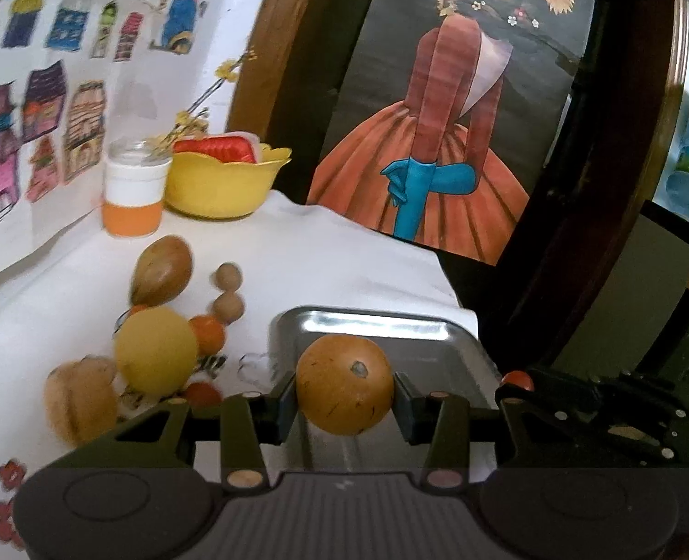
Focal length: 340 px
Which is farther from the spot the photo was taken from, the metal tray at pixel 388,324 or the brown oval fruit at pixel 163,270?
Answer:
The metal tray is further.
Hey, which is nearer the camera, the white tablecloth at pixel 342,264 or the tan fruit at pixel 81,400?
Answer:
The tan fruit is nearer.
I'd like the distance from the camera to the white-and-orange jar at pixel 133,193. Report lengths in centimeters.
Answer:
Approximately 32.0 centimeters.
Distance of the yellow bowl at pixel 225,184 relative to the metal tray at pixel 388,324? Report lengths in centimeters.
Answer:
Close to 26.6 centimeters.
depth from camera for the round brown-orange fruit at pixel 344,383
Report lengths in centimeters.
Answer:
The depth is 12.9 centimeters.
